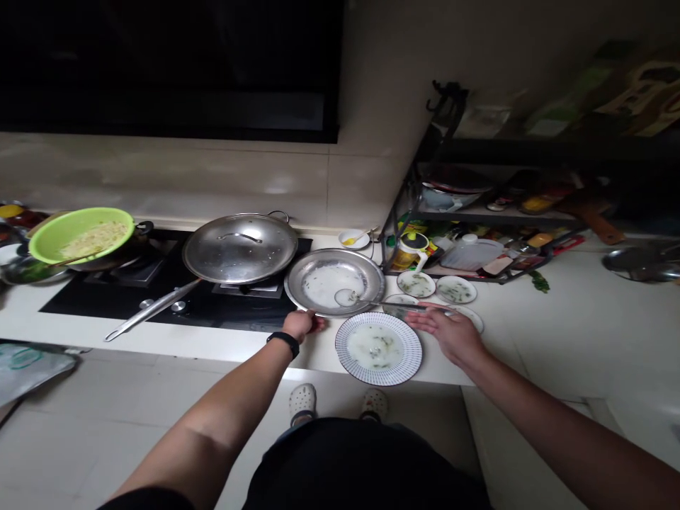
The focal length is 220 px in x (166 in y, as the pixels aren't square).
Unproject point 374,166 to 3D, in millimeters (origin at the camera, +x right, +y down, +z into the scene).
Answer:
(143, -510, 961)

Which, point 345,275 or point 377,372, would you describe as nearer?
point 377,372

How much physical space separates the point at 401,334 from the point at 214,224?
2.216ft

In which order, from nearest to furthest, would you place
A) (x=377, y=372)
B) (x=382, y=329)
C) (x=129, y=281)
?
(x=377, y=372) < (x=382, y=329) < (x=129, y=281)

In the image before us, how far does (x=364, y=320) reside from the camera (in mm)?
609

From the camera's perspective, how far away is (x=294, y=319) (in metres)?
0.496

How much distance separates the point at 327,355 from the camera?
0.592m

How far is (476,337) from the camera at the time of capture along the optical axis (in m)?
0.372

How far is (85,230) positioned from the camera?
0.634 meters

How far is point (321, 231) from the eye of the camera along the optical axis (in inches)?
33.50

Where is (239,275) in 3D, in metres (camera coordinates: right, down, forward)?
(-0.258, 0.070, 0.538)

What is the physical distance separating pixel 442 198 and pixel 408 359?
50.3 cm

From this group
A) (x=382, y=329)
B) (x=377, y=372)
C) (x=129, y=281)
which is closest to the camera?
(x=377, y=372)

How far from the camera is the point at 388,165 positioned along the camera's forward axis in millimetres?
925

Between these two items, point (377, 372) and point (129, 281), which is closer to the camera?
point (377, 372)

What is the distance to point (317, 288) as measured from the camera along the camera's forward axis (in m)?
0.702

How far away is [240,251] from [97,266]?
1.557 feet

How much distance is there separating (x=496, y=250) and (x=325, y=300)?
0.542 meters

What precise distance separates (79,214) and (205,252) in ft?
1.339

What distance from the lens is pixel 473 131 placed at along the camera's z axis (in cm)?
39.9

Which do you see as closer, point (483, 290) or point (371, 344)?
point (371, 344)

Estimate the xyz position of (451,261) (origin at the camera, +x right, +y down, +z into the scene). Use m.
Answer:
(0.364, 0.026, 0.752)

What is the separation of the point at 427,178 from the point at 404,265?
14.84 inches
